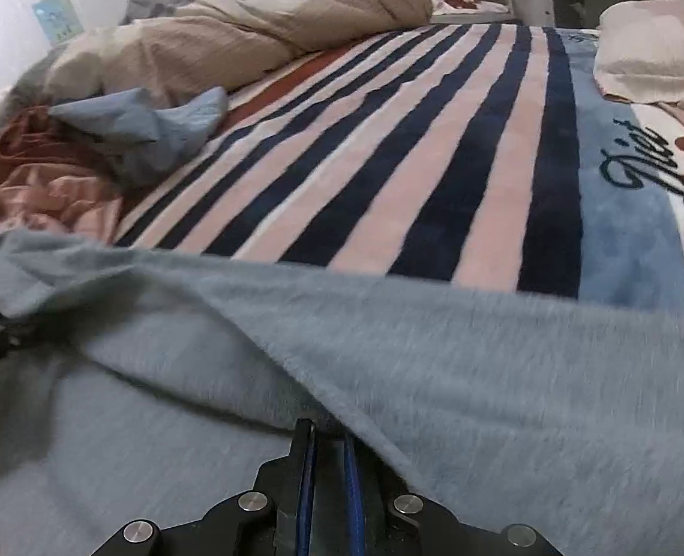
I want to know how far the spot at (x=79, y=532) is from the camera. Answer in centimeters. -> 10.0cm
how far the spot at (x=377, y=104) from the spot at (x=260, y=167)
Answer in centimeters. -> 15.4cm
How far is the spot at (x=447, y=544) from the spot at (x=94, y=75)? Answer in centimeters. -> 72.7cm
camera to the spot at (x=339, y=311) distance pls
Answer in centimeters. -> 15.7cm
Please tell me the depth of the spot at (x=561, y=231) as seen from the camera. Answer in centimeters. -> 17.6cm
